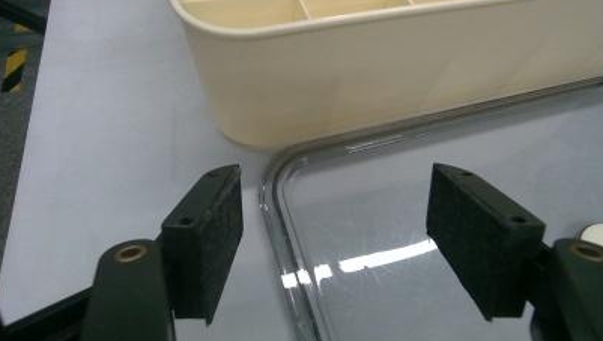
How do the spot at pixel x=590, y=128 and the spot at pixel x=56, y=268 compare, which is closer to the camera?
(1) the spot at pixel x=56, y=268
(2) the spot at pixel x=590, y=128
1
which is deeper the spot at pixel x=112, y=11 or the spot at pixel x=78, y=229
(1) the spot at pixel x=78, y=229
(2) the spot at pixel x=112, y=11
2
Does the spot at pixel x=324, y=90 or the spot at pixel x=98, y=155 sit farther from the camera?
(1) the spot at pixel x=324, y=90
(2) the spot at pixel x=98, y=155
2
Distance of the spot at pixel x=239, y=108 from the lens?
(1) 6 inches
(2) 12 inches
1
